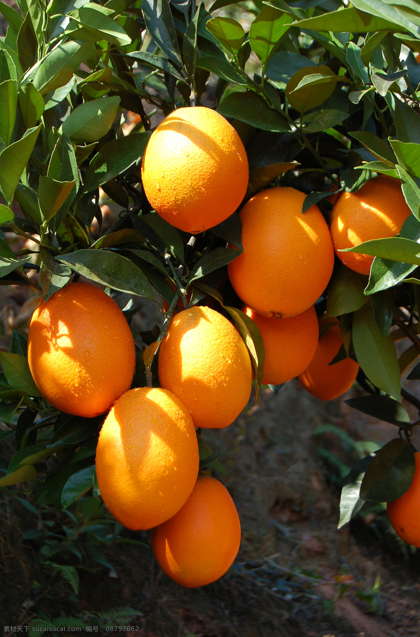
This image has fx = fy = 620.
1. Of point (146, 476) and point (322, 253), which lies nearer to the camera?
That's point (146, 476).
2. What depth would a depth sensor at the camera report for the green leaf at (348, 21) in cm? Round it.
40 cm.
3. What is the depth value of the orange fruit at (147, 457) in cm? Round it.
Looks like 39 cm.
